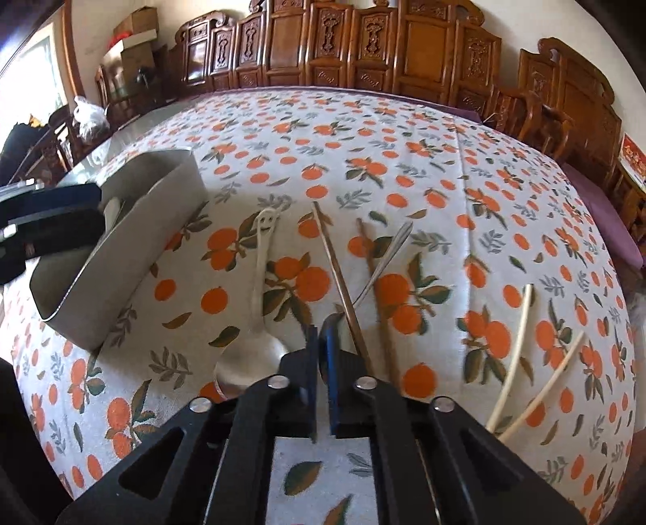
Measured from the camera, the closer of the surface at x=305, y=229 and the surface at x=294, y=190 is the surface at x=305, y=229.
Checking the surface at x=434, y=393 against the surface at x=395, y=210, the farther from the camera turns out to be the surface at x=395, y=210.
Between the surface at x=172, y=367 and the surface at x=196, y=166, the one that comes first in depth is the surface at x=172, y=367.
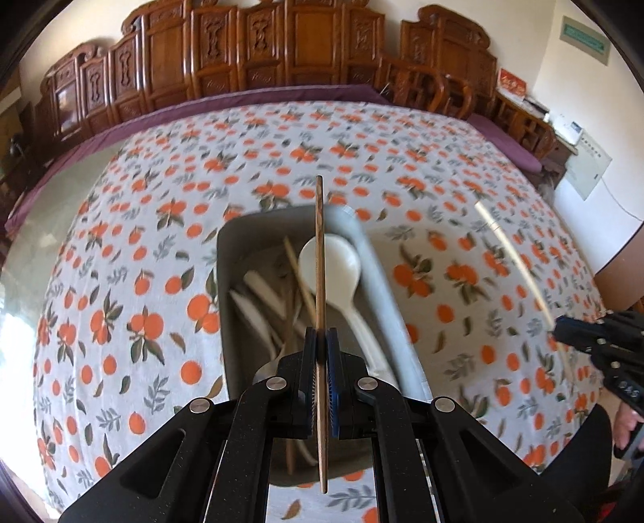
Measured from the camera, the closer of the surface at x=473, y=223 and the surface at x=350, y=416 is the surface at x=350, y=416.
Checking the surface at x=367, y=338 against the surface at x=425, y=260, the farther from the camera turns out to be the surface at x=425, y=260.
Between the surface at x=341, y=134 and the surface at x=273, y=357, the one that comes first in depth is the surface at x=273, y=357.
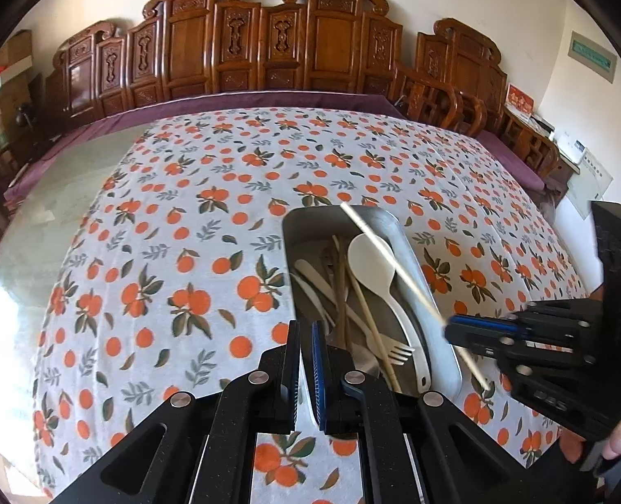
Measured from the camera, the closer of the surface at x=521, y=246 and the surface at x=241, y=87 is the surface at x=521, y=246.
Checking the surface at x=435, y=140 against the surface at x=118, y=225, the farther from the camera turns out to be the surface at x=435, y=140.
Between the surface at x=202, y=297 and the surface at x=155, y=140, the one that comes first in depth is the surface at x=202, y=297.
